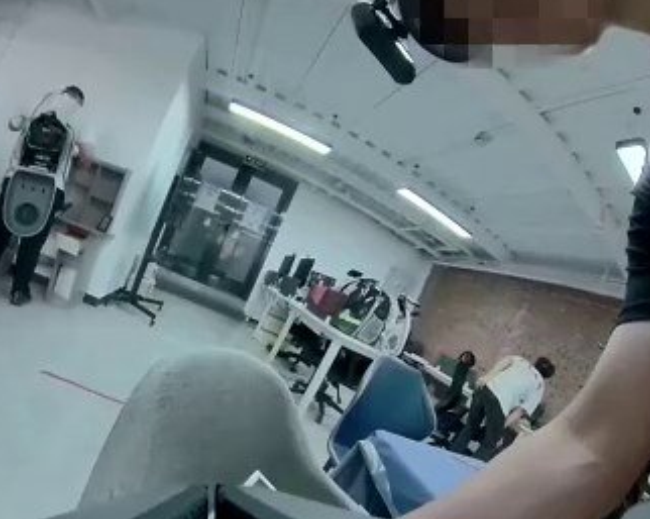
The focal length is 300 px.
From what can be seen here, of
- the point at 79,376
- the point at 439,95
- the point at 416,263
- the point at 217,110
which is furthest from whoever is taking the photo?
the point at 416,263

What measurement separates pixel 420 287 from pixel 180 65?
4933 mm

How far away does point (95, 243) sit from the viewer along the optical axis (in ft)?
7.398

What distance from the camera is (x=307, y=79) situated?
3.249 metres

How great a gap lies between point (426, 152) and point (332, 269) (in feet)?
7.290

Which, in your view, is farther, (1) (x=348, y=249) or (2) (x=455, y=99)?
(1) (x=348, y=249)

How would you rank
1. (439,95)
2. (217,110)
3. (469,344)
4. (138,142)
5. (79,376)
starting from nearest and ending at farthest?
(79,376) < (138,142) < (439,95) < (217,110) < (469,344)

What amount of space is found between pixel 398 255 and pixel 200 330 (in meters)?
3.618

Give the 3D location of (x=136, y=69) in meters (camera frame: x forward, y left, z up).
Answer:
(2.480, 1.619, 1.970)

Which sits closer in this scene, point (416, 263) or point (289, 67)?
point (289, 67)

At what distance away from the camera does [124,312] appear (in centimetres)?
257.9

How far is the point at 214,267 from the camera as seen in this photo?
4.511 meters

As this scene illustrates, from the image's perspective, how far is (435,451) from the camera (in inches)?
35.25

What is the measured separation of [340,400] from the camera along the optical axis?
293.6 cm

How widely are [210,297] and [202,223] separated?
1167mm

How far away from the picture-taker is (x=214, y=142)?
457.8 cm

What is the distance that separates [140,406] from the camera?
22.8 cm

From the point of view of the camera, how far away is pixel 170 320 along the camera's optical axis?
3.125 m

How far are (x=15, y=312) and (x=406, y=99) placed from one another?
3.852 m

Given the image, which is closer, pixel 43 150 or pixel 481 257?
pixel 43 150

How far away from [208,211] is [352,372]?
3.206 metres

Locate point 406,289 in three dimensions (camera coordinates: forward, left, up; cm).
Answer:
(564.5, -144.4, -50.0)

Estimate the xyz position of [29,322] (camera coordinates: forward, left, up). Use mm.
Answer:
(1402, 1979, -332)
